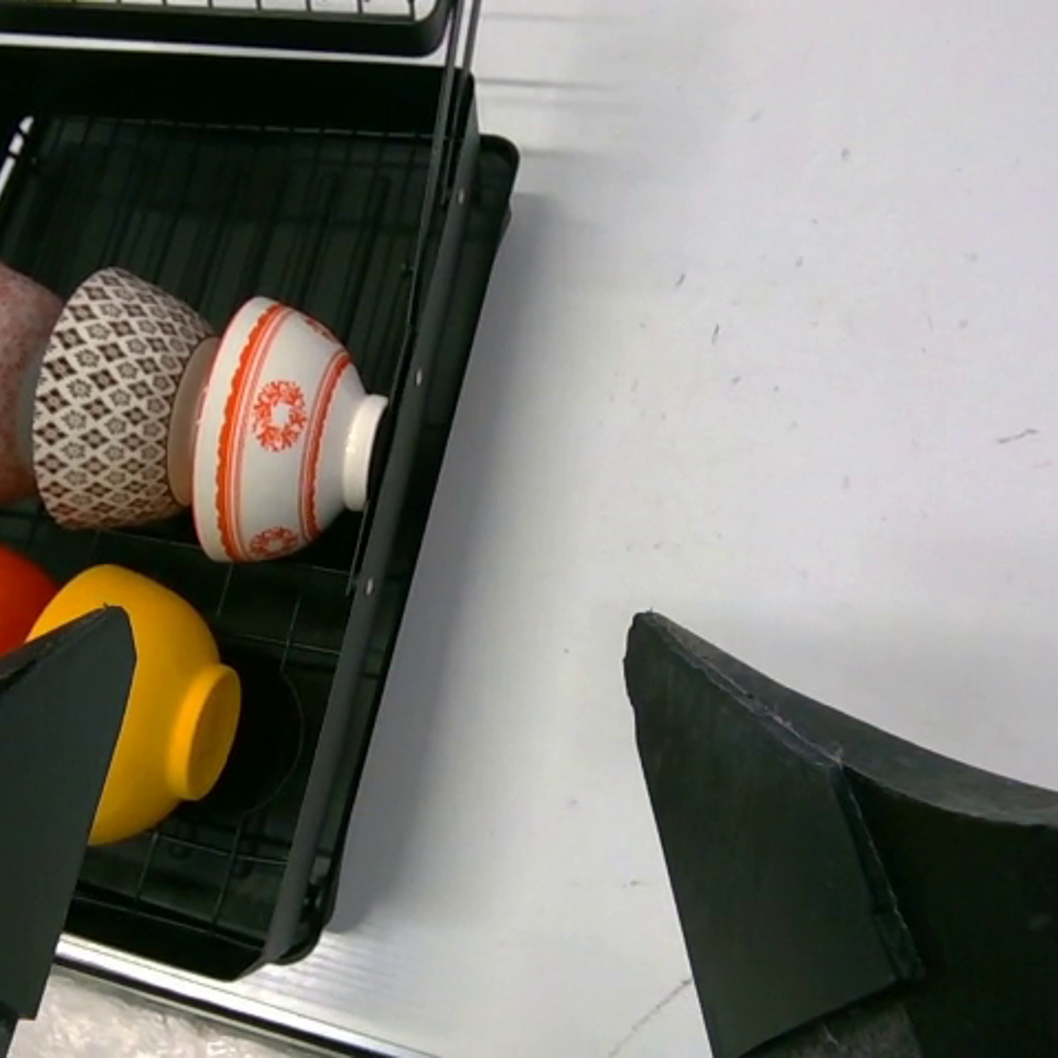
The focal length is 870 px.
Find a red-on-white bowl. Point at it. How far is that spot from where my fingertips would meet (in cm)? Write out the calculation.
Where the fingertips would meet: at (372, 632), depth ≈ 14.9 cm
Red-on-white bowl: at (285, 435), depth ≈ 32.6 cm
Ahead = object depth - fingertip depth = 32.6 - 14.9 = 17.7 cm
Right of the fingertips ≈ -3.9 cm
Down from the fingertips ≈ -5.2 cm
Distance = √(ahead² + right² + down²) = √(17.7² + (-3.9)² + (-5.2)²) = 18.9 cm
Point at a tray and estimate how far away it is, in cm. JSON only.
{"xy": [221, 177], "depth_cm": 50.3}
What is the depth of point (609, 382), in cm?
46.0
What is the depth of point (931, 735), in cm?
38.6
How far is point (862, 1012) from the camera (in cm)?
7.5
